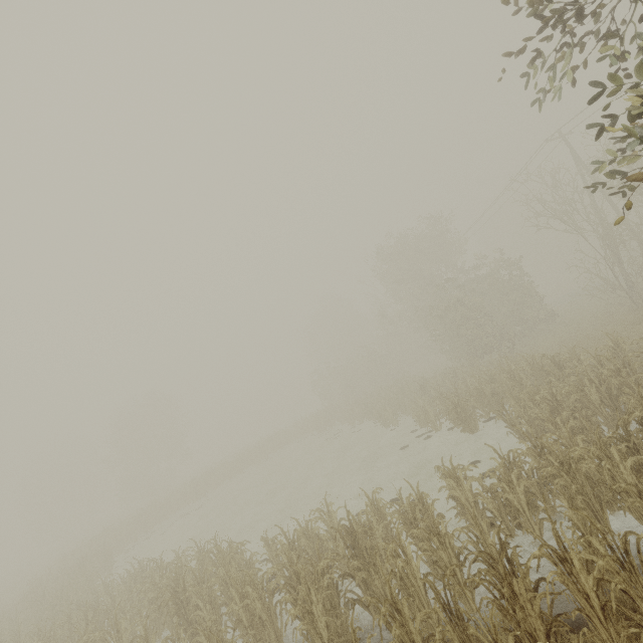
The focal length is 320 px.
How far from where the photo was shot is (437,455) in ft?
46.1

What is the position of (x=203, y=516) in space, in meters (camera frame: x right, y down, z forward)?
(-8.74, 14.46, 23.80)

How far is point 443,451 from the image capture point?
46.3 feet

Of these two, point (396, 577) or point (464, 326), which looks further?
point (464, 326)

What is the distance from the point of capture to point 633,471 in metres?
5.36

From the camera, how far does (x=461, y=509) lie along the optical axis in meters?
8.29

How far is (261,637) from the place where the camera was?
682 centimetres

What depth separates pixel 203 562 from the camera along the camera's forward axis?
11.1m

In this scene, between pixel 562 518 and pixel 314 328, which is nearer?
pixel 562 518

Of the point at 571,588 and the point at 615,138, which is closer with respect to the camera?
the point at 571,588

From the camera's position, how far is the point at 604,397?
878 cm

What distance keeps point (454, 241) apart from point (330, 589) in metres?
30.9

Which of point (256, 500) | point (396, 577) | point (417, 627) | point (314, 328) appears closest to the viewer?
point (417, 627)

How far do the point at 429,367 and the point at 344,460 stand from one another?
18.0 meters

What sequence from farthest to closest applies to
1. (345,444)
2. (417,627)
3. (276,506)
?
(345,444) → (276,506) → (417,627)

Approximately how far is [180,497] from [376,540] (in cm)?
2897

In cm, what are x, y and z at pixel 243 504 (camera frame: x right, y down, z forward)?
(-529, 1245, 2183)

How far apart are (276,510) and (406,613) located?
1512 centimetres

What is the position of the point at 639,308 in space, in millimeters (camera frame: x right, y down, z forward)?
(15995, -632, 16172)

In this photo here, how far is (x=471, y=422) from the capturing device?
43.2 feet

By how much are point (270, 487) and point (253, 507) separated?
2737 millimetres

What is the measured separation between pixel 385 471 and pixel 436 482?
405 centimetres
